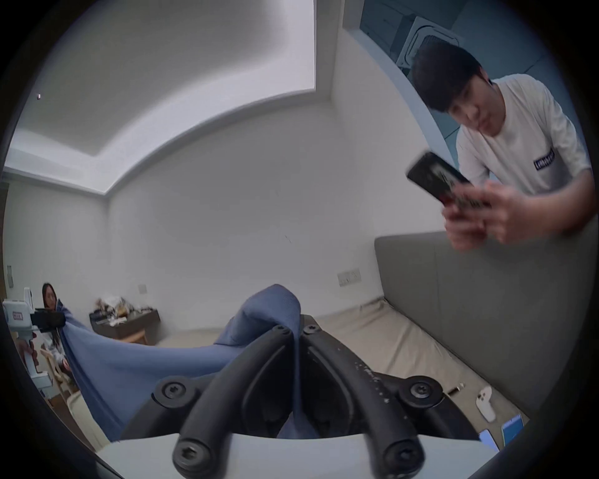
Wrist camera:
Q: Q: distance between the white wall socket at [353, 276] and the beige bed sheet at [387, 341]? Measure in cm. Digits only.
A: 62.1
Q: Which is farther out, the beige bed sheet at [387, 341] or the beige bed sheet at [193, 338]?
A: beige bed sheet at [193, 338]
